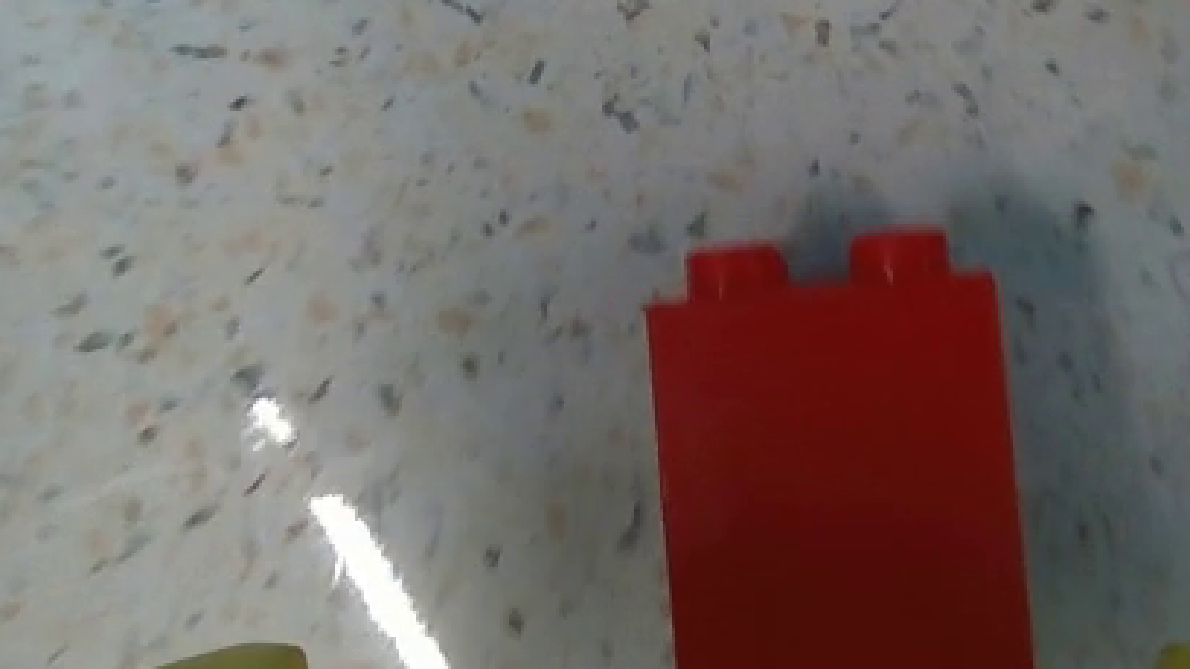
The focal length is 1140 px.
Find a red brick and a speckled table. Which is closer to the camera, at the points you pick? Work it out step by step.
Red brick: at (845, 481), depth ≈ 10.3 cm
Speckled table: at (216, 4), depth ≈ 14.4 cm
Compare the depths: 10.3 < 14.4
Closer: red brick
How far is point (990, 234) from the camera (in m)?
0.132
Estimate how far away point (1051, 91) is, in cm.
13.2
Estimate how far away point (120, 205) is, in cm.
14.4
